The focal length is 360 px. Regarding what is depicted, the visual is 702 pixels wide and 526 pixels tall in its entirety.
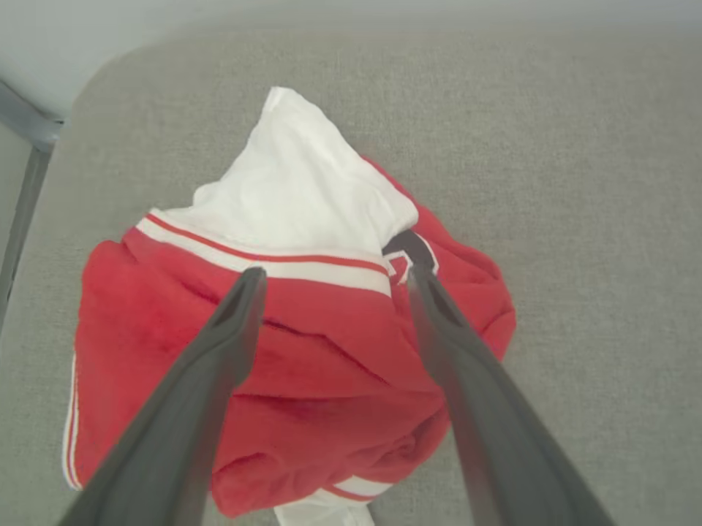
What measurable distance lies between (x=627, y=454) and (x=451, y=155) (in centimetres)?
19.6

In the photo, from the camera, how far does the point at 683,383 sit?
0.625 ft

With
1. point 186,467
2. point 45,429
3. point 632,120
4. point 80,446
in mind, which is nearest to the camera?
point 186,467

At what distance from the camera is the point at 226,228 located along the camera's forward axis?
7.24 inches

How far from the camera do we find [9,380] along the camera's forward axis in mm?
220

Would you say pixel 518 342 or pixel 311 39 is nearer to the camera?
pixel 518 342

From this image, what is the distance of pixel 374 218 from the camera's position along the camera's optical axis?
0.582ft

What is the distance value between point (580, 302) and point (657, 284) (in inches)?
1.97

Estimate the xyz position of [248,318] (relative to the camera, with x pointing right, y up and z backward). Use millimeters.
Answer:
(-25, -13, -86)

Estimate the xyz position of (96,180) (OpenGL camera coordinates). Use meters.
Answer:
(-0.187, 0.061, -0.256)

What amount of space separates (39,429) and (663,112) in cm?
46.5

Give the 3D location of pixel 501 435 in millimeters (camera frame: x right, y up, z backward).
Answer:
(25, -29, -61)

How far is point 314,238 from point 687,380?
21.7 cm

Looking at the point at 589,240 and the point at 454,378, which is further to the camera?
the point at 589,240

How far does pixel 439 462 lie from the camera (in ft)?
0.61

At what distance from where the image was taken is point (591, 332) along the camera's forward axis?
0.656 ft

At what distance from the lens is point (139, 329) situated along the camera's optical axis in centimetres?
16.0

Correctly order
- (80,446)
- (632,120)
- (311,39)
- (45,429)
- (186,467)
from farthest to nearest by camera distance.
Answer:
(311,39), (632,120), (45,429), (80,446), (186,467)

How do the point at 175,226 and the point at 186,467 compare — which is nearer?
the point at 186,467

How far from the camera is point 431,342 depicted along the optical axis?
0.09 metres

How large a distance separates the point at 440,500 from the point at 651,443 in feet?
0.38

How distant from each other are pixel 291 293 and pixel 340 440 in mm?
61

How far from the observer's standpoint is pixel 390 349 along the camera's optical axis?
137 millimetres
